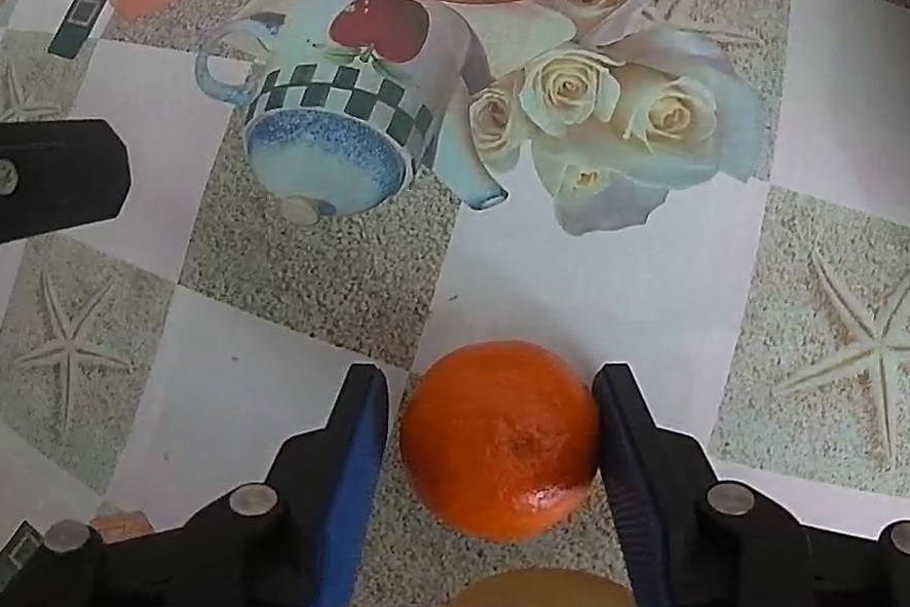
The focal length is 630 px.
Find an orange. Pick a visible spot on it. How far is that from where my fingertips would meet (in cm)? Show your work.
Where the fingertips would meet: pixel (487, 394), depth: about 12.9 cm
Orange: pixel (499, 455), depth: about 9.9 cm
Forward = object depth - fingertip depth = 9.9 - 12.9 = -3.0 cm
Right of the fingertips: about 0.2 cm
Down from the fingertips: about 0.2 cm
Distance = sqrt(forward^2 + right^2 + down^2) = sqrt((-3.0)^2 + 0.2^2 + 0.2^2) = 3.0 cm
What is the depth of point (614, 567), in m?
0.116
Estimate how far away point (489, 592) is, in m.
0.117
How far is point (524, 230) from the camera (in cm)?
13.8
